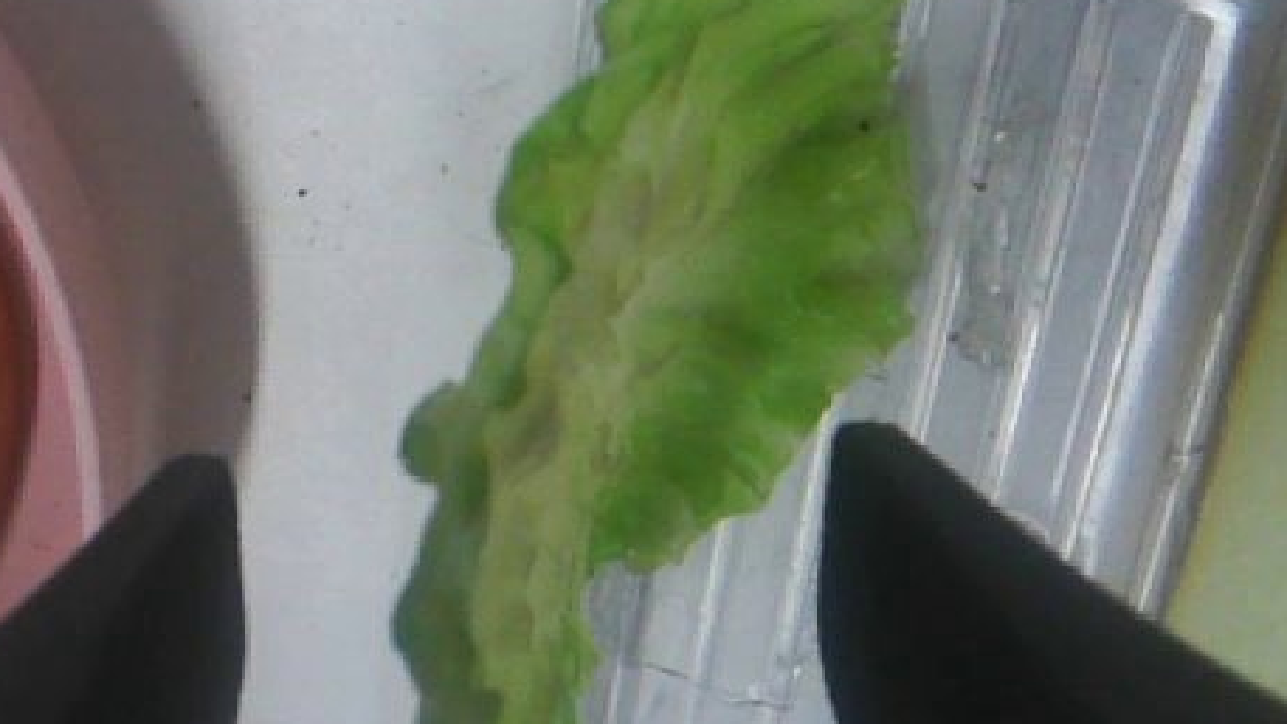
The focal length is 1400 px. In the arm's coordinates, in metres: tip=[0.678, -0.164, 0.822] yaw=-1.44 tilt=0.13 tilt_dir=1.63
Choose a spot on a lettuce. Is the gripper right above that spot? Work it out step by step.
Lettuce: pixel (708, 212)
Going straight down, the gripper lands at: (508, 534)
Offset right in the picture ≈ 0.018 m
Offset up in the picture ≈ 0.007 m
Picture right, in the arm's axes = (cos(yaw), sin(yaw)) = (cos(-1.44), sin(-1.44)) = (0.130, -0.991)
Picture up, in the arm's axes = (-sin(yaw), cos(yaw)) = (0.991, 0.130)
Move = offset right × picture right + offset up × picture up = 0.018 × (0.130, -0.991) + 0.007 × (0.991, 0.130) = (0.009, -0.017) m
Target = tip + move = (0.678, -0.164) + (0.009, -0.017) = (0.687, -0.181) m
Distance to move = √(0.009² + (-0.017)²) = 0.019 m
Lined up (within 0.02 m)? 0.019 < 0.02, so yes
